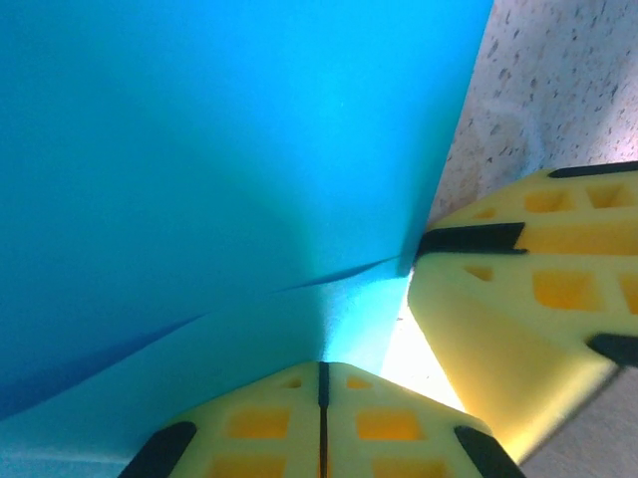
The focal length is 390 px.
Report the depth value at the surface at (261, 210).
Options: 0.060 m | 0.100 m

0.060 m

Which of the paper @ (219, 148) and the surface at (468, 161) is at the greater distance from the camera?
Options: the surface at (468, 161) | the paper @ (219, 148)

the surface at (468, 161)

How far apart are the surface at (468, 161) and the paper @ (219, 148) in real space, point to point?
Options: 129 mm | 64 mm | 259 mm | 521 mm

64 mm

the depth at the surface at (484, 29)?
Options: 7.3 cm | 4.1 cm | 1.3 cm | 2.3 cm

7.3 cm

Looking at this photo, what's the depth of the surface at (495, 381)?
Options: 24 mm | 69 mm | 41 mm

69 mm

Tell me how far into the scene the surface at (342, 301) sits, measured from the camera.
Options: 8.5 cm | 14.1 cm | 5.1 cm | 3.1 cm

8.5 cm

